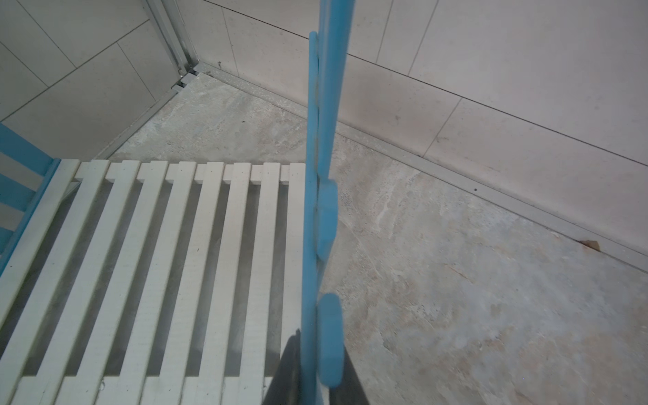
the surface at <67, 377> distance from lens ... 6.5 inches
which farther the surface at <143, 347> vs the surface at <332, 372> ... the surface at <143, 347>
the surface at <450, 63> depth (from camera) ... 9.0 inches
range offset the surface at <253, 28> behind the surface at <94, 264> ... 3.5 inches
depth of the surface at <62, 177> ... 9.2 inches
dist the surface at <62, 177> to the surface at <253, 28> ... 10.3 inches
dist the surface at <67, 377> to the surface at <450, 63> ... 16.0 inches
3D dist the surface at <332, 372> to the surface at <143, 347> ... 7.9 inches
